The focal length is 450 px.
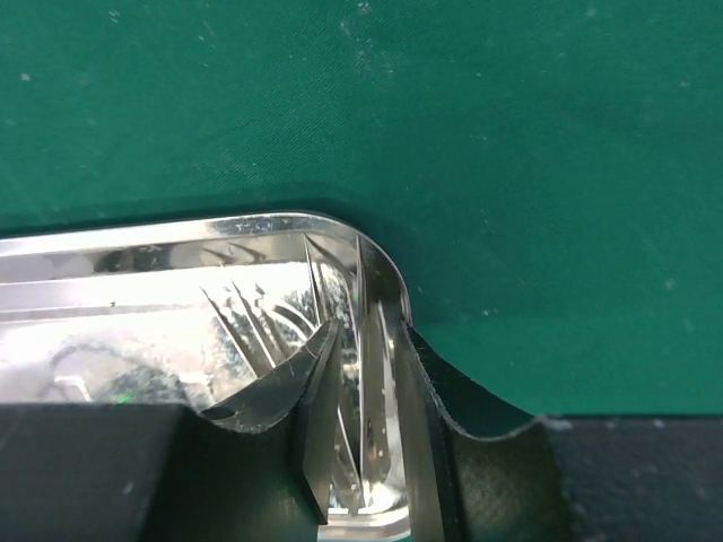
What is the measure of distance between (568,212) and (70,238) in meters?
0.170

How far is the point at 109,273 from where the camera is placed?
16.3 cm

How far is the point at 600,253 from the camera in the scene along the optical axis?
14.0cm

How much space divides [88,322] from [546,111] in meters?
0.181

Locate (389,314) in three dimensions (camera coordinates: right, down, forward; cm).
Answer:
(0.6, 1.3, 15.5)

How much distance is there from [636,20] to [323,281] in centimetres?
11.4

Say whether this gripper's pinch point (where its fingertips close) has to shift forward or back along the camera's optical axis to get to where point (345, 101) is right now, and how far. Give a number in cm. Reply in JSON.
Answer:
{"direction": "back", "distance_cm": 2.1}

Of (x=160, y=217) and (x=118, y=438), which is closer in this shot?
(x=118, y=438)

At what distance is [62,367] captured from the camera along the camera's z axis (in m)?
0.186

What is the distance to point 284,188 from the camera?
0.470 ft

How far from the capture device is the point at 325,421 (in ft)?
0.366

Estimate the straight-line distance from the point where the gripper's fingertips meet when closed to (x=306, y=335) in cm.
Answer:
2.6

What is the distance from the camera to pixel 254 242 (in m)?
0.149

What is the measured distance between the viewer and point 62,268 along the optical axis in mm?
165

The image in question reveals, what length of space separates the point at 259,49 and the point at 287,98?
0.049 feet

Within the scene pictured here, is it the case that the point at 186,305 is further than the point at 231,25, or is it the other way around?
the point at 186,305

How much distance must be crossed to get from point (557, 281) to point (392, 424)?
3.35 inches

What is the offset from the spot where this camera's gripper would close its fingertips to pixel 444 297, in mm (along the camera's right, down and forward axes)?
(27, -11, 6)

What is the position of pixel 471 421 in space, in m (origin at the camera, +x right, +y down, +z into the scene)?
(0.016, 0.022, 0.069)

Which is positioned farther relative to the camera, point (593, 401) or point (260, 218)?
point (593, 401)

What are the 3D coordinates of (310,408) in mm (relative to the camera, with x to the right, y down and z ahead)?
(-11, 24, 83)

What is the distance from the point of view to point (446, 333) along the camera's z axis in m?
0.162

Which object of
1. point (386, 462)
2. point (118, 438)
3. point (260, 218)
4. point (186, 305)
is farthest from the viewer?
point (386, 462)

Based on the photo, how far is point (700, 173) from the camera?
12.5 centimetres

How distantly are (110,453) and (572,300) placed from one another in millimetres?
147

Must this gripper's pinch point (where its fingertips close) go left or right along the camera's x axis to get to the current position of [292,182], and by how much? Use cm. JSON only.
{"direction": "left", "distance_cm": 2.4}

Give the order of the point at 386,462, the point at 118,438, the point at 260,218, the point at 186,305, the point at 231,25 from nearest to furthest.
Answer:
the point at 118,438 → the point at 231,25 → the point at 260,218 → the point at 186,305 → the point at 386,462
